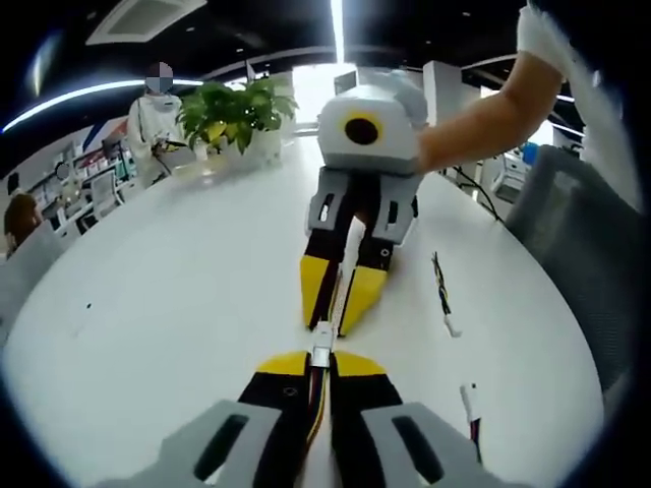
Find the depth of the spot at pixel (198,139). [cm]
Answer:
52.4
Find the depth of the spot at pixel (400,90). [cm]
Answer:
11.6
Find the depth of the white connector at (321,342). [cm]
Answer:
12.5
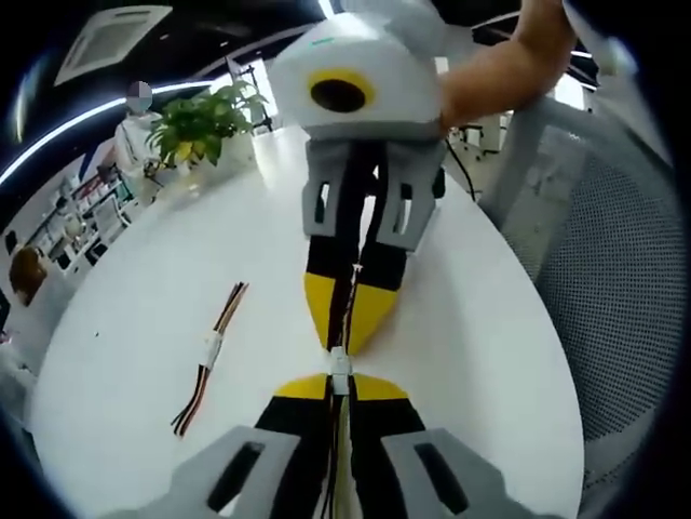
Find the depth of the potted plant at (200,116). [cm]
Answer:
41.7
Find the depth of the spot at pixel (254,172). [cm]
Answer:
54.7
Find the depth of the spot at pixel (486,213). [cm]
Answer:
24.1
